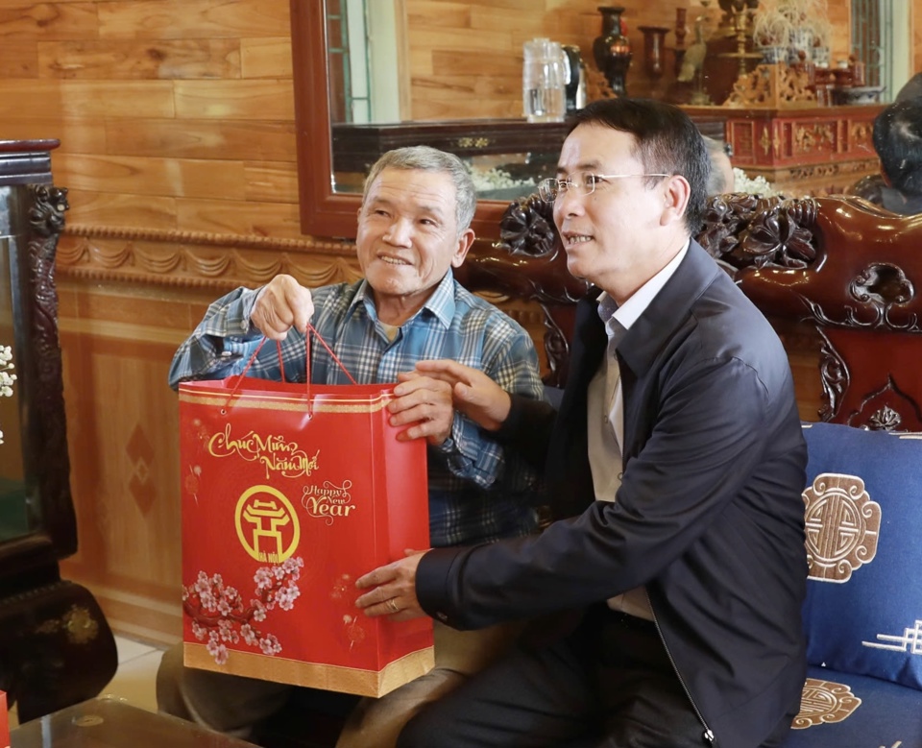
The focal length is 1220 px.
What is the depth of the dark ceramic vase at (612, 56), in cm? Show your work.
Endpoints: (617, 6), (617, 96)
Physical size ≈ 19.3 cm
Size in pixels = 96 − 6 = 90 px
Distance = focal length × physical size ÷ size in pixels = 1220 × 19.3 ÷ 90 = 261.6 cm
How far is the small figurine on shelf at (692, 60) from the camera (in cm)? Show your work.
Endpoints: (700, 15), (706, 104)
Physical size ≈ 18.1 cm
Size in pixels = √((706 − 700)² + (104 − 15)²) = 89 px
Distance = focal length × physical size ÷ size in pixels = 1220 × 18.1 ÷ 89 = 248.1 cm
